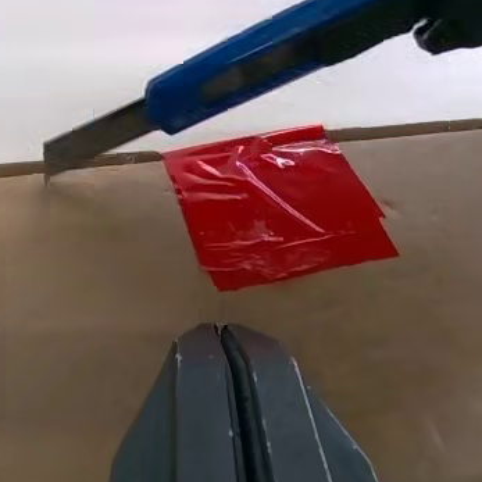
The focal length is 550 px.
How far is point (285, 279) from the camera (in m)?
0.122
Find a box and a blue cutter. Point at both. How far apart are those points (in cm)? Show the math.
Box: at (468, 356), depth ≈ 11.1 cm
Blue cutter: at (354, 15), depth ≈ 10.7 cm
Offset across the image ≈ 7.2 cm
Depth offset = 11.1 − 10.7 = 0.4 cm
Straight-line distance = √(offset across the image² + depth offset²) = √(7.2² + 0.4²) = 7.2 cm
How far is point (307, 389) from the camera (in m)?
0.071
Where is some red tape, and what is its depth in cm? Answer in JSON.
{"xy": [277, 207], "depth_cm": 13.6}
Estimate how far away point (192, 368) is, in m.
0.073
